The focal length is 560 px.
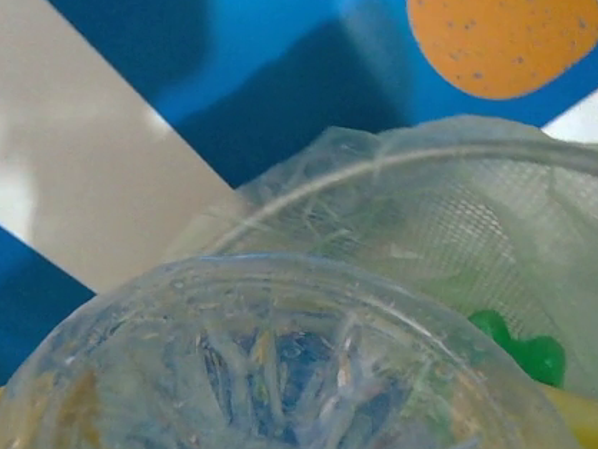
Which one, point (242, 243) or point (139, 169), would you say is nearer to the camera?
point (242, 243)

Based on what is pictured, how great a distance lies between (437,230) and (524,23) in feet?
0.60

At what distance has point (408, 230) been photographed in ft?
0.79

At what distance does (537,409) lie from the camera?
79mm

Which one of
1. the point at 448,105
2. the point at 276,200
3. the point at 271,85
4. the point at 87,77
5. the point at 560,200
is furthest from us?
the point at 448,105

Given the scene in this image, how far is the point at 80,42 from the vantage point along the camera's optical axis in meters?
0.29

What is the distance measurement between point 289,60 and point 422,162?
140 millimetres

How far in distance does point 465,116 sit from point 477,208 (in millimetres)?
34

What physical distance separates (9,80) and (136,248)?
0.437 feet

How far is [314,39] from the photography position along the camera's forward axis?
0.32 metres

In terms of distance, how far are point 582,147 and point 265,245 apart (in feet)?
0.43

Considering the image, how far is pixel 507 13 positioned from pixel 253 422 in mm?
331

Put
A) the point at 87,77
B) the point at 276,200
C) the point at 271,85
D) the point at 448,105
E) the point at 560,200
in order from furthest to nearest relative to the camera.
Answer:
1. the point at 448,105
2. the point at 271,85
3. the point at 87,77
4. the point at 276,200
5. the point at 560,200

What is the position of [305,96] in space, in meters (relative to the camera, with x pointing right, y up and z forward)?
(0.004, 0.077, 0.337)

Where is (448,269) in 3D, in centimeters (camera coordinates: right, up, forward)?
(6.5, -2.0, 25.2)

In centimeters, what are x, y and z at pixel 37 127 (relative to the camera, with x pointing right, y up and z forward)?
(-14.8, 5.5, 30.7)

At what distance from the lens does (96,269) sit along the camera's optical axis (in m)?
0.37

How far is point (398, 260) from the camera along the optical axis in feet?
0.83

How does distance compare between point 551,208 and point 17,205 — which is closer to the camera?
point 551,208

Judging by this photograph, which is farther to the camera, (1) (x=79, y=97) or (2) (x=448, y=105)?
(2) (x=448, y=105)

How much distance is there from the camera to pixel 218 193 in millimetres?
362

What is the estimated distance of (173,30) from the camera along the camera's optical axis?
294 millimetres

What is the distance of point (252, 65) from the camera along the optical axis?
31.7 centimetres
